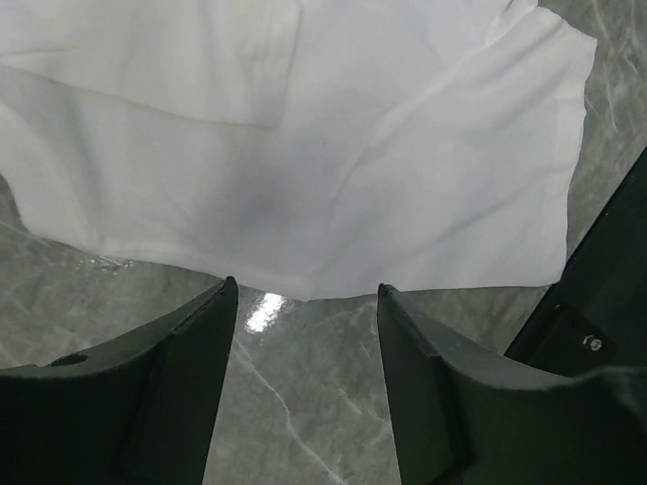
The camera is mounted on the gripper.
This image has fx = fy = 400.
the white cotton t-shirt @ [402, 154] offset from gripper (L/R) = 0.056 m to the right
the white cotton t-shirt @ [402, 154] depth along approach from the gripper tips = 0.128 m
